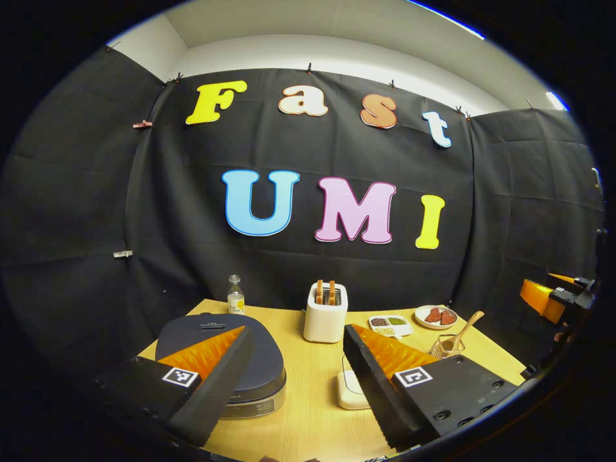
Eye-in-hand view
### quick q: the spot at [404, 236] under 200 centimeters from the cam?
yep

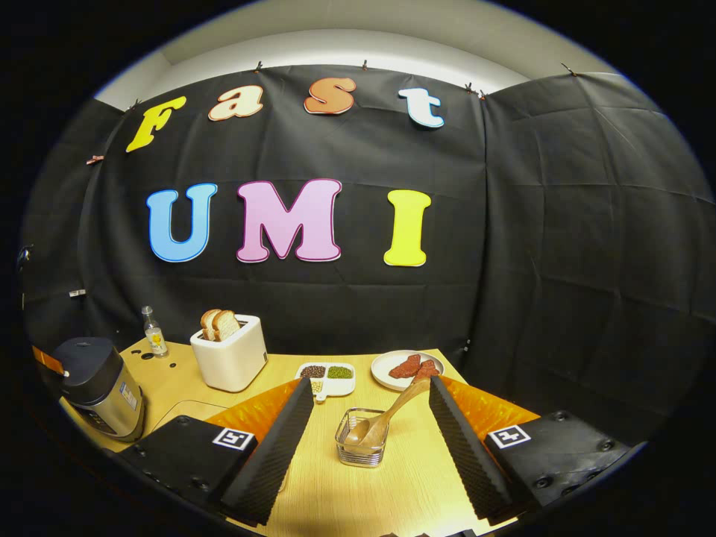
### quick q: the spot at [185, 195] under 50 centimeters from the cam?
nope

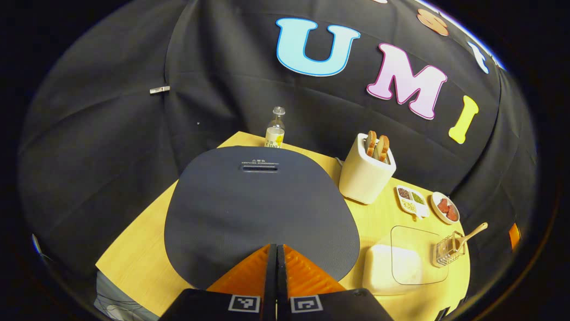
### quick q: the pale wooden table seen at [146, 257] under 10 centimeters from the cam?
nope

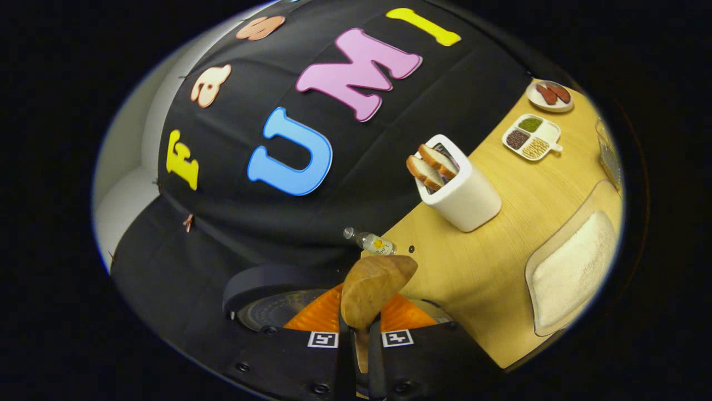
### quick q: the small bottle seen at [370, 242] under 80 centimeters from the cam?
yep

